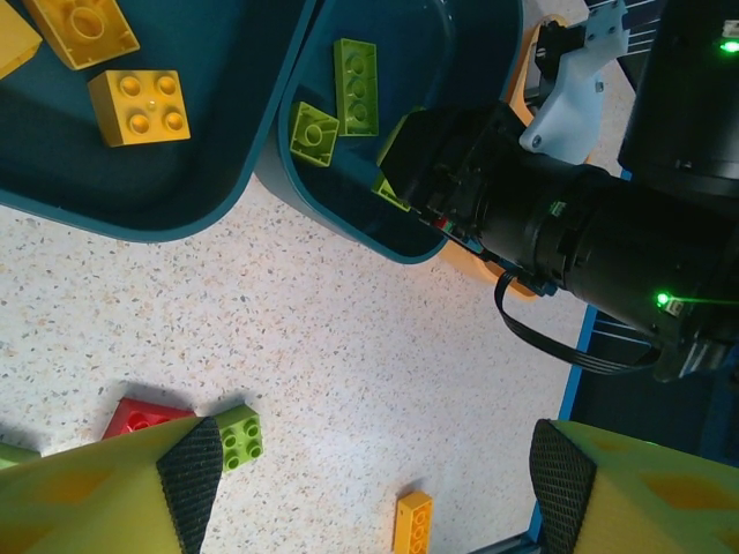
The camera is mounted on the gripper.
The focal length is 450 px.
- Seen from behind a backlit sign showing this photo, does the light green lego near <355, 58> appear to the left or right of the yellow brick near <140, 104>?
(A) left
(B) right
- A
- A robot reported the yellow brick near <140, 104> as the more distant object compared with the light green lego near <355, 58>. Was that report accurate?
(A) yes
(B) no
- B
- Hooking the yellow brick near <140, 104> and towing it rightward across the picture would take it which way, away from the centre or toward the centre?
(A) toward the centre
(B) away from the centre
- A
